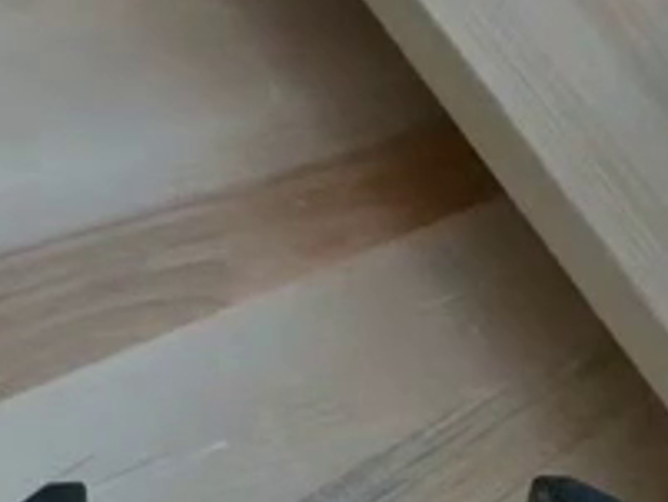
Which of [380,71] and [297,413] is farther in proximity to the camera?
[380,71]

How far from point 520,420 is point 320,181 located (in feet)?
0.25

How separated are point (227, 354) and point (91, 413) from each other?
3.6 centimetres

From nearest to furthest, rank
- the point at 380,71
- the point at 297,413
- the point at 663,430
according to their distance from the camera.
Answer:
1. the point at 297,413
2. the point at 663,430
3. the point at 380,71

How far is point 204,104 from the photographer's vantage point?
0.883 ft

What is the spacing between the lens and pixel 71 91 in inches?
9.80

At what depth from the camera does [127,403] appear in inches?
8.36

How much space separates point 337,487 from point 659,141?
0.389ft

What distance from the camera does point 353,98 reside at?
0.30 metres

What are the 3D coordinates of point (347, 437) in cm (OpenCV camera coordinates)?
(0.2, 4.1, 23.6)

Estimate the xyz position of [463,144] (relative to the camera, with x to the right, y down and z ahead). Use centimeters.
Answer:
(3.5, -2.9, 31.4)

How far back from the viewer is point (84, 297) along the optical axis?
0.22m

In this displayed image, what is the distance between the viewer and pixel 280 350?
240mm

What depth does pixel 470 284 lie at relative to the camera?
28.4 centimetres

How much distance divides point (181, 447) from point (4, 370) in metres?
0.04

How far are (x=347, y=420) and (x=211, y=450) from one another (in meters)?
0.04

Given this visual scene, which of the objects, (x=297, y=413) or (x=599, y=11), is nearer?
(x=297, y=413)

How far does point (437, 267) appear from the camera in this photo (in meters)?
0.28

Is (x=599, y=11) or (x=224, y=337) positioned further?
(x=599, y=11)

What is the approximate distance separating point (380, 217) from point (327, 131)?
0.03 metres

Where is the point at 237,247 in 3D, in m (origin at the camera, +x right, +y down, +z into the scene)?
(-0.023, -0.001, 0.250)

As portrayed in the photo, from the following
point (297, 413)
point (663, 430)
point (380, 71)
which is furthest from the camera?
point (380, 71)

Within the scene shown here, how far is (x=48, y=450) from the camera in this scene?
7.79 inches
